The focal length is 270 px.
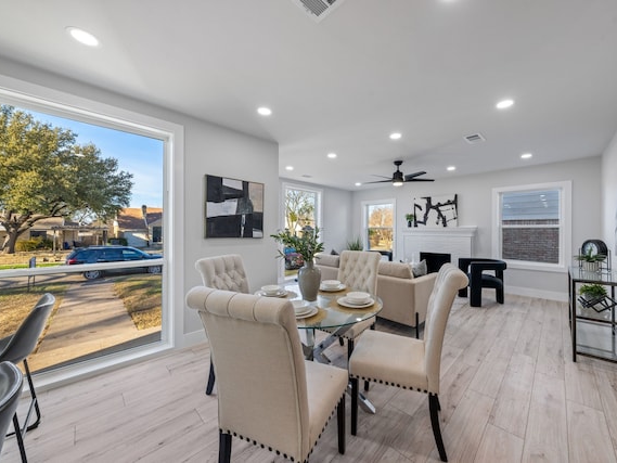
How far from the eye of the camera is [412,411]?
1939 mm

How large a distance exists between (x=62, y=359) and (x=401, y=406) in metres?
2.91

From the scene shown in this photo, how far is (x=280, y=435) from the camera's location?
1.19 meters

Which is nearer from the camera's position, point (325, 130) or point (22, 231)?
point (22, 231)

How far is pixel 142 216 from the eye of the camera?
290 centimetres

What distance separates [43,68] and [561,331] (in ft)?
19.5

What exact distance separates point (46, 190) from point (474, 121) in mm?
4221

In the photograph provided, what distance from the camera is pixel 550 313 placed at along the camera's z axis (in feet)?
13.0

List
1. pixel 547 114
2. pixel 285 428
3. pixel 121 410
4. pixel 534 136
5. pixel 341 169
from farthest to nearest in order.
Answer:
pixel 341 169 > pixel 534 136 > pixel 547 114 > pixel 121 410 > pixel 285 428

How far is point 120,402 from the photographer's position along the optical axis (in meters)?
2.15

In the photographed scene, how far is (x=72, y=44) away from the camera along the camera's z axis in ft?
6.42

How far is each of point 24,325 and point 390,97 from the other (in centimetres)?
311

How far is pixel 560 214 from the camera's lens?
4.77 metres

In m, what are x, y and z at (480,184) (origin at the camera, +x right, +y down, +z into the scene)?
(3.71, -1.00, 5.64)

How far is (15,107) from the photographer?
228 cm

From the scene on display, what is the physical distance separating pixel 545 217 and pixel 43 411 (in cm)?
719

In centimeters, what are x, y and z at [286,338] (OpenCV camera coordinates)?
(-8, 42, 107)

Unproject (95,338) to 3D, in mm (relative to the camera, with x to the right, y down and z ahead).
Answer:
(-1997, 1015, 2692)

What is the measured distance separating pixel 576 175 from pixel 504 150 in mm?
1785

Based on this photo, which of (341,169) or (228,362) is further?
(341,169)

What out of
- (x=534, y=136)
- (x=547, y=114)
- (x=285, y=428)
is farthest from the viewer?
(x=534, y=136)

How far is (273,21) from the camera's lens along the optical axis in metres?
1.66
